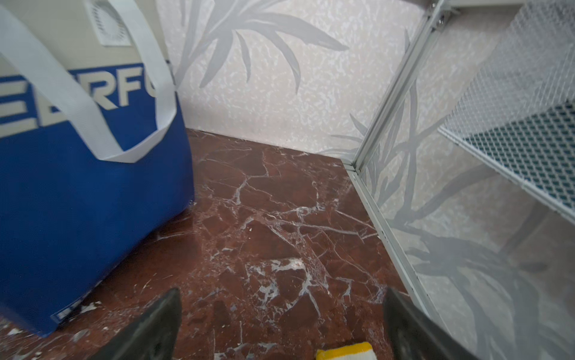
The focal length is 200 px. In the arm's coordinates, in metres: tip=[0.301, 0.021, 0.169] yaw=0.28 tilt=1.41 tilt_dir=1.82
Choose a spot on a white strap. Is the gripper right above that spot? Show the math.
White strap: pixel (94, 133)
Where the gripper would land: below the picture
Error right in the picture ≈ -0.152 m
Error up in the picture ≈ 0.101 m
Picture right, in the arm's axes = (cos(yaw), sin(yaw)) = (cos(0.28), sin(0.28)) = (0.961, 0.276)
Picture up, in the arm's axes = (-sin(yaw), cos(yaw)) = (-0.276, 0.961)
Move = error right · picture right + error up · picture up = -0.152 · (0.961, 0.276) + 0.101 · (-0.276, 0.961) = (-0.174, 0.055) m
Goal = tip + move = (0.301, 0.021) + (-0.174, 0.055) = (0.127, 0.076) m
Distance to move = √((-0.174)² + 0.055²) = 0.182 m
Lined up (within 0.02 m)? 0.182 ≥ 0.02, so no
